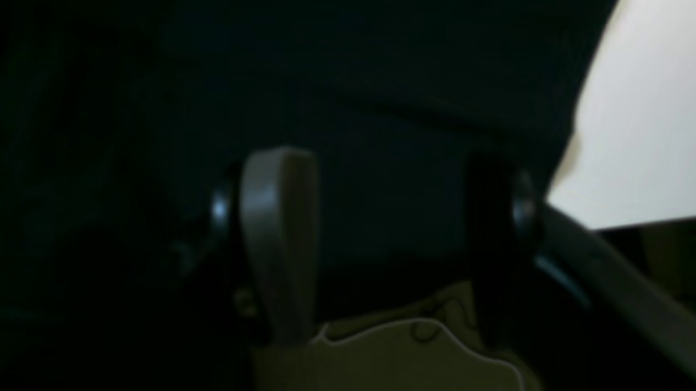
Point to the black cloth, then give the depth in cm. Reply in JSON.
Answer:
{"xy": [323, 69], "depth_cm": 15.6}

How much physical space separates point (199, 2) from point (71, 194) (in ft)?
0.227

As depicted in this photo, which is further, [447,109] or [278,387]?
[278,387]

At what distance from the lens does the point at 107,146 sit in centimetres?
14.4

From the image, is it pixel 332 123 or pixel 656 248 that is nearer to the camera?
pixel 332 123

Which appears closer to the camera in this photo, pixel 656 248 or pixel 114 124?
pixel 114 124

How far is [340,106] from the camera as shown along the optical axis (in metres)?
0.156

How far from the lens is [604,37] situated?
0.170m

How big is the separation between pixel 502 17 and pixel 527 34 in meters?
0.011

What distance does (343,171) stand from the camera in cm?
15.4

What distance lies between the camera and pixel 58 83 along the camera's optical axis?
5.66 inches

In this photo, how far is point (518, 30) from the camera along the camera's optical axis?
163mm

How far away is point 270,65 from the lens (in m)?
0.155

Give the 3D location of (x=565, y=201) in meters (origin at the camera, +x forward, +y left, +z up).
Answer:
(0.162, -0.079, -0.002)

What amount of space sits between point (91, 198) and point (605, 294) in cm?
13.5

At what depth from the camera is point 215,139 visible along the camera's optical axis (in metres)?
0.152

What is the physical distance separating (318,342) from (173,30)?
2.548 feet

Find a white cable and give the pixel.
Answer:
(490, 360)

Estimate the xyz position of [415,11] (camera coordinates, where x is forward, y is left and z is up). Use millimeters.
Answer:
(160, -23, 63)
